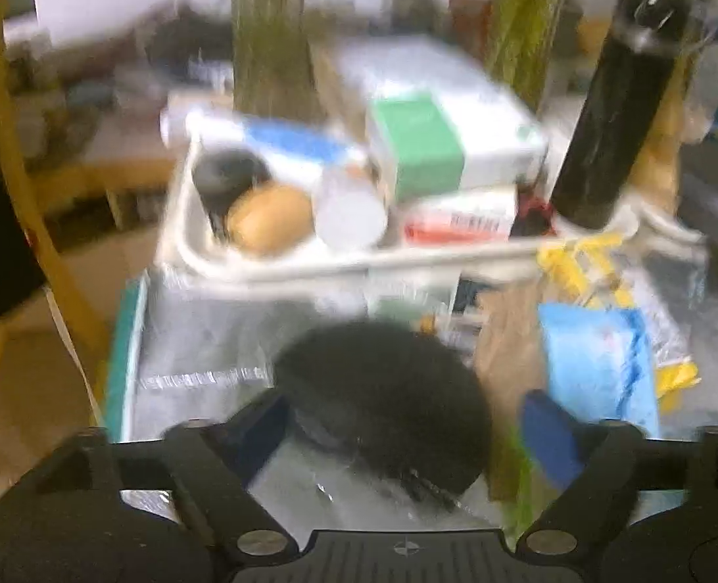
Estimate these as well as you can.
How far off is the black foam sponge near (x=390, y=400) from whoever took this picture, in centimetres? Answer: 25.3 cm.
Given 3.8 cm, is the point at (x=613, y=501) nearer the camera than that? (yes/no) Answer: No.
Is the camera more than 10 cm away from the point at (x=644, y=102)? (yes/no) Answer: Yes.
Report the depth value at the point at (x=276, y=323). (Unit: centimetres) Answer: 34.1 cm.
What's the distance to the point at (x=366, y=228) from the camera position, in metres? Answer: 0.356 m.
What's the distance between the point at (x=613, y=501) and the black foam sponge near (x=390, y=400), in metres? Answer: 0.192 m.
